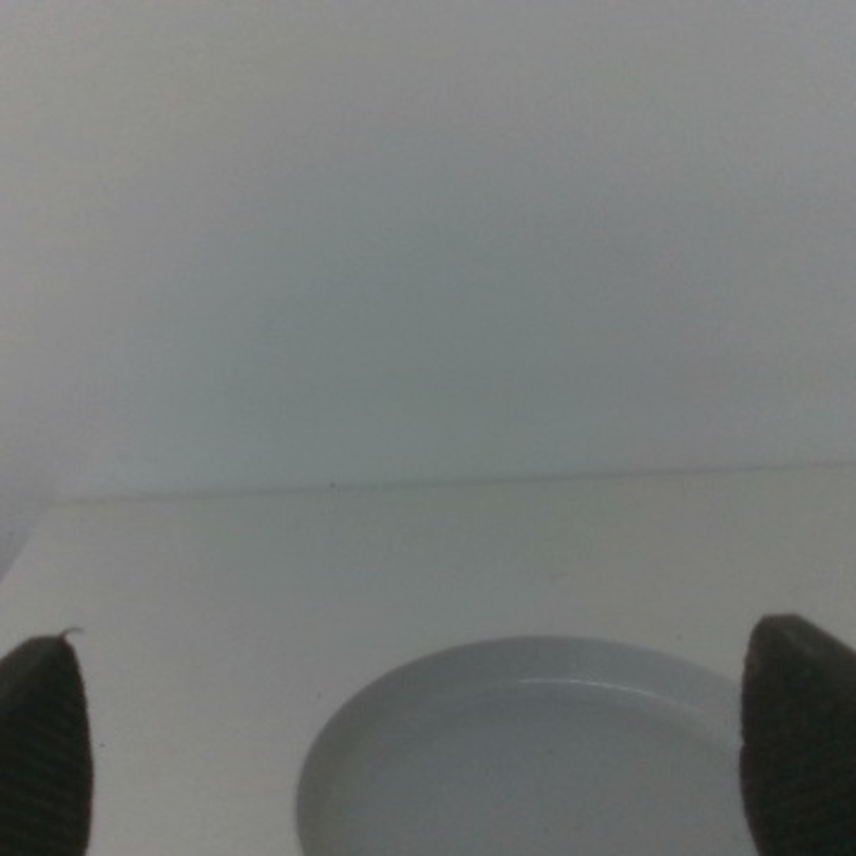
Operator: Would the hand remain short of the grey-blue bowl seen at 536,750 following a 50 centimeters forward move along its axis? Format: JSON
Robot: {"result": false}
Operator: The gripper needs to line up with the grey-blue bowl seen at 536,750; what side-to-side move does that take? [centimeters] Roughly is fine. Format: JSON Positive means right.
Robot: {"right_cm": 6}
